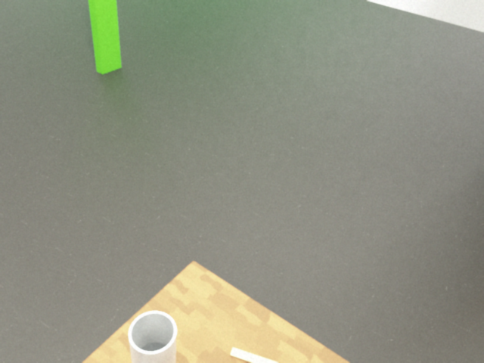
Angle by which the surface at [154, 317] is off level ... 89°
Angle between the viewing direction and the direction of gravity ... 52°
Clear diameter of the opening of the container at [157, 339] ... 4.4 centimeters
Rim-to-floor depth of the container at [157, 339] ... 6.0 centimeters
